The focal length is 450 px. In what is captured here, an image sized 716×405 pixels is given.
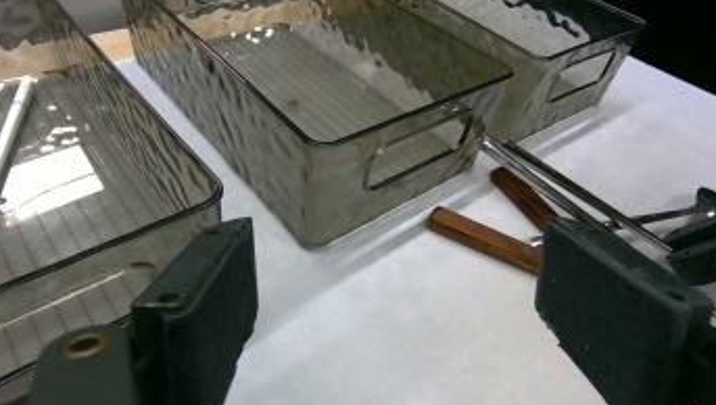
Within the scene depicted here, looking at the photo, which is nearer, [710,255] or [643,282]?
[643,282]

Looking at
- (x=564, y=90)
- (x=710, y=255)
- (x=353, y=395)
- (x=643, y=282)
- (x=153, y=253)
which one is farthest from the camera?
(x=564, y=90)

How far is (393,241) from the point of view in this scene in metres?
0.27

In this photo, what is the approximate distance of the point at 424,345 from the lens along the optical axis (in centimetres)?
22.3

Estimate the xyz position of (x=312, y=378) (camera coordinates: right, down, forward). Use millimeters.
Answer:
(-21, 81, 204)

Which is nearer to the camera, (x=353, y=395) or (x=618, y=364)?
(x=618, y=364)

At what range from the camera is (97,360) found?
6.0cm

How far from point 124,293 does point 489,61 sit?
24.8 cm

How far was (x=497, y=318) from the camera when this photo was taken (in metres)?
0.24

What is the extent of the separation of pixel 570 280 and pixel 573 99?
332 mm

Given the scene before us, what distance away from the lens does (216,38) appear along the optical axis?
41.8 cm

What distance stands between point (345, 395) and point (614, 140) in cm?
31.9

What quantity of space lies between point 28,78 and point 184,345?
365 mm

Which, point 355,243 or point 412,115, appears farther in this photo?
point 355,243

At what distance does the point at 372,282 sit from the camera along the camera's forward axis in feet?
0.81

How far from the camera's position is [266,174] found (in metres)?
0.26

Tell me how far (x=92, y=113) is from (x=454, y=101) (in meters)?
0.25

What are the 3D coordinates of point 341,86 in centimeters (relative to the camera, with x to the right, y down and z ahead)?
(-1.4, -9.8, 38.5)

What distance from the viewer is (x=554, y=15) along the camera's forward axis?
43.3cm

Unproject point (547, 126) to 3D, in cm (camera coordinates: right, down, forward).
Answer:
(15.9, -6.4, 37.7)

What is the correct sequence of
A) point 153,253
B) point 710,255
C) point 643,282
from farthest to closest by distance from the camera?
point 710,255
point 153,253
point 643,282

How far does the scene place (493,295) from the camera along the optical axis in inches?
9.86

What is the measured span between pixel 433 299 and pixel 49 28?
32.2 centimetres
